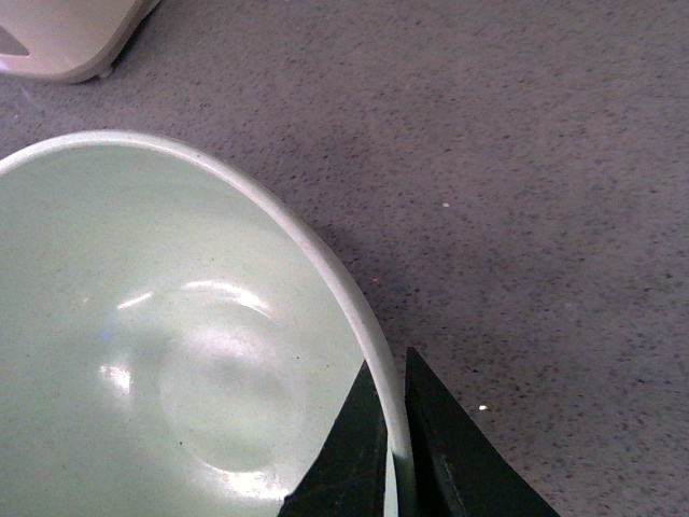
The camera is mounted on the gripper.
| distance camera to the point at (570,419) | 8.1 inches. |
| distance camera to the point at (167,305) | 5.8 inches. |
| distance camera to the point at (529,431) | 8.2 inches. |
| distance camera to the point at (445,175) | 10.3 inches. |
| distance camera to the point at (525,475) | 8.0 inches. |
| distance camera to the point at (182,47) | 13.7 inches. |
